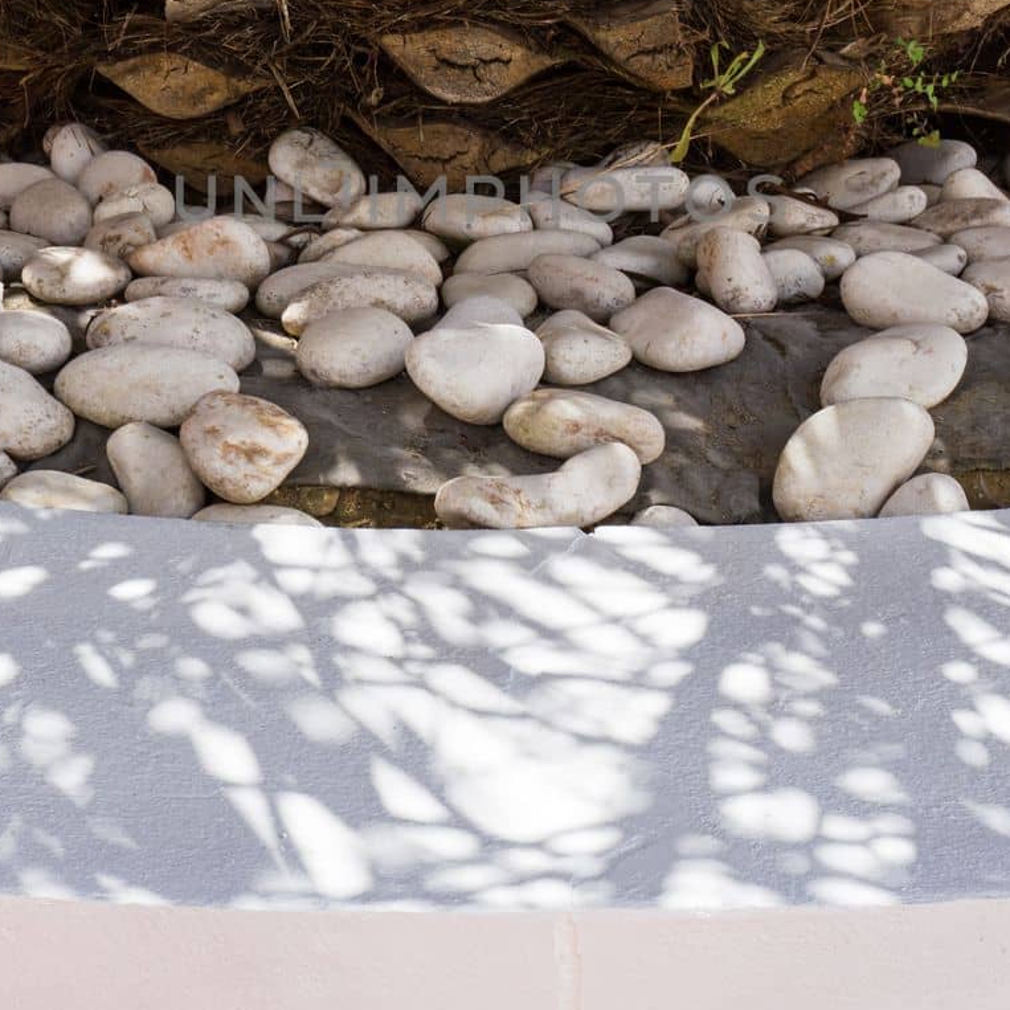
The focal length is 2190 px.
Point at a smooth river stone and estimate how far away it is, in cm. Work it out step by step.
Pixel: (544, 494)
Endpoints: (436, 515), (640, 477)
Size in pixels = √((640 − 436)² + (515 − 477)²) = 208 px
Actual size ≈ 9.0 cm
Depth = focal length × actual size ÷ size in pixels = 2190 × 9.0 ÷ 208 = 94.8 cm
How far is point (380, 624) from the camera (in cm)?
84.1
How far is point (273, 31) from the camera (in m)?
1.184
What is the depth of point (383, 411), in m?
1.025
